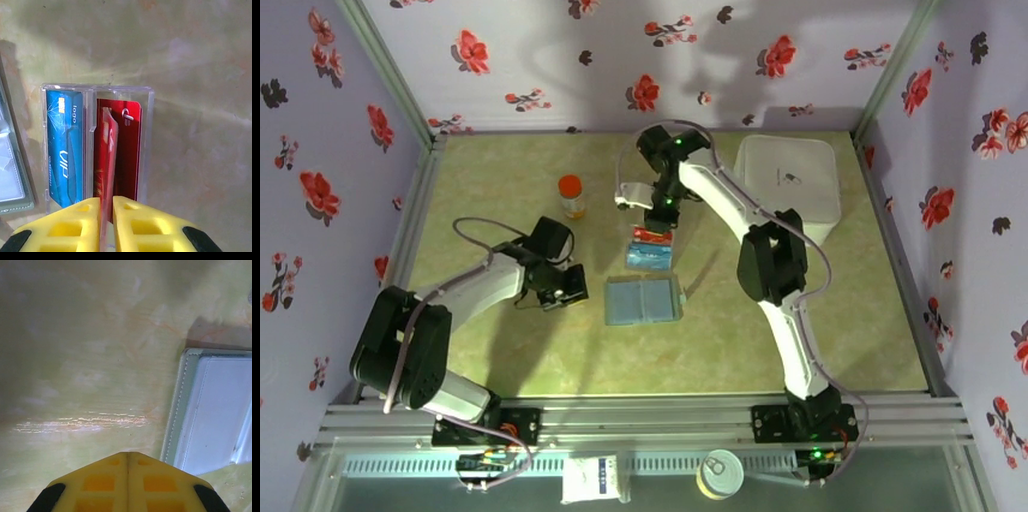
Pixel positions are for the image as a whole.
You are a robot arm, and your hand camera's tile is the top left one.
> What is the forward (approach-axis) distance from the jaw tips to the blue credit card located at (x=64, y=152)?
5.9 centimeters
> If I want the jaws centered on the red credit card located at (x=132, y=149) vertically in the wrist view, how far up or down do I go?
up 0.9 centimeters
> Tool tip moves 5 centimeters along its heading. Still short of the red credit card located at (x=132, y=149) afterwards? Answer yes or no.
no
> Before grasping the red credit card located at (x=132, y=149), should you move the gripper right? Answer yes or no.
yes
